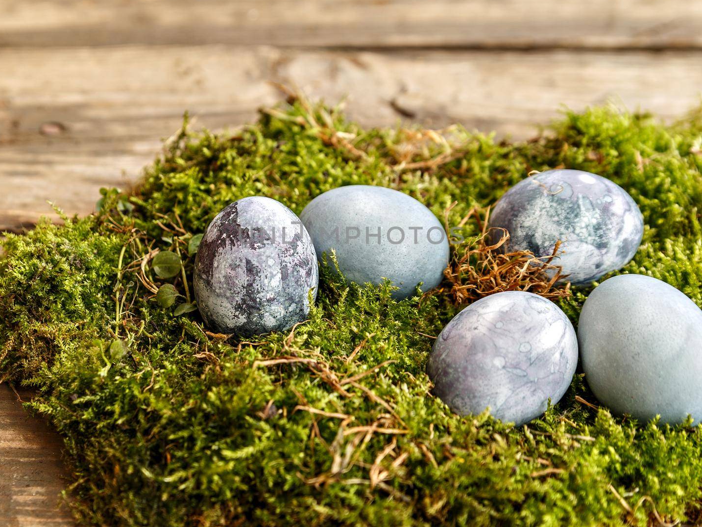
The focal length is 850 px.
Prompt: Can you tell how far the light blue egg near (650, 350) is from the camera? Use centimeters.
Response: 27.6 cm

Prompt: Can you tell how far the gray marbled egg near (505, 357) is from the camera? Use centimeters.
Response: 27.3 cm

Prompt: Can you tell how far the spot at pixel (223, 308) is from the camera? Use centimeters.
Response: 28.7 cm

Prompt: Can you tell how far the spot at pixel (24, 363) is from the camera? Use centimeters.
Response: 29.1 cm

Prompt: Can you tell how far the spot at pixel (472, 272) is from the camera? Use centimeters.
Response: 31.3 cm

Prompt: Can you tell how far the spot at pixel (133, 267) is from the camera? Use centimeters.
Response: 31.4 cm

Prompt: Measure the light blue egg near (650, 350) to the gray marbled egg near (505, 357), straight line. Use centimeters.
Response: 4.8 cm

